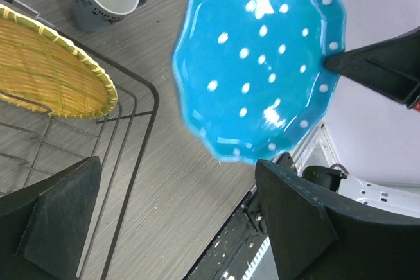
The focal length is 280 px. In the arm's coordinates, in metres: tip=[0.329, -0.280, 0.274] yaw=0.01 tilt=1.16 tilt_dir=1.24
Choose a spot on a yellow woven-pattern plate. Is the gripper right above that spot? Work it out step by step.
Yellow woven-pattern plate: at (5, 55)
Where the gripper would land: (55, 169)
Offset right in the image ≈ -0.073 m
Offset up in the image ≈ 0.097 m
Image right, in the arm's axes = (cos(yaw), sin(yaw)) = (cos(0.01), sin(0.01)) = (1.000, 0.010)
Image up, in the arm's axes = (-sin(yaw), cos(yaw)) = (-0.010, 1.000)
Move = offset right × image right + offset up × image up = -0.073 × (1.000, 0.010) + 0.097 × (-0.010, 1.000) = (-0.074, 0.096) m
New position = tip + move = (0.329, -0.280) + (-0.074, 0.096) = (0.255, -0.184) m
Length of the move = √((-0.074)² + 0.096²) = 0.121 m
Lined up (within 0.02 m)? 0.121 ≥ 0.02, so no
